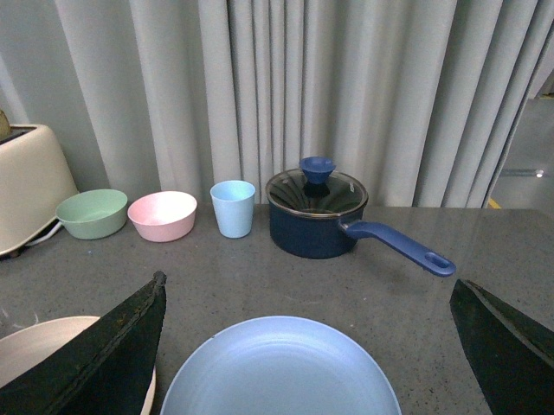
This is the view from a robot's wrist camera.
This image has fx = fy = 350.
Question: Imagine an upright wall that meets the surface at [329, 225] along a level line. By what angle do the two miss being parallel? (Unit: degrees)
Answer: 4

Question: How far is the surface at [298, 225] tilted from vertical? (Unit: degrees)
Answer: 5

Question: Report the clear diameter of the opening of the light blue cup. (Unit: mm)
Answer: 81

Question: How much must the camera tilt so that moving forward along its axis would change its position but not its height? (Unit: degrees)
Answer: 30

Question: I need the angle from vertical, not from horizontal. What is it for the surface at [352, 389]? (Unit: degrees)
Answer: 78

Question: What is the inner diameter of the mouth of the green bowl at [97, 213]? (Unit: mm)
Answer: 108

